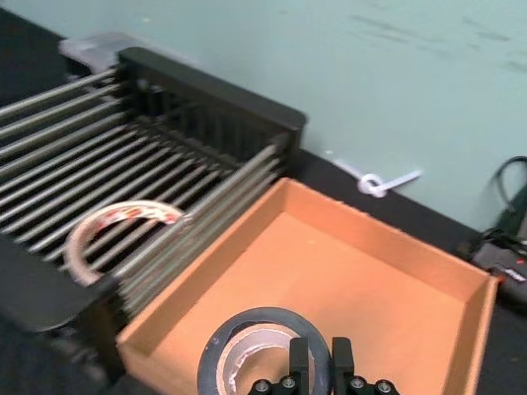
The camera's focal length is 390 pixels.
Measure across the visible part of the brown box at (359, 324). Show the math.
Physical span ≈ 21.4 cm
Endpoints: (169, 286), (482, 350)
Apparent span = sqrt((482 - 169)^2 + (350 - 286)^2) = 319 px
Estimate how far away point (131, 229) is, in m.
0.335
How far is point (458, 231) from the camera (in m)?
0.403
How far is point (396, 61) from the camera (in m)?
0.355
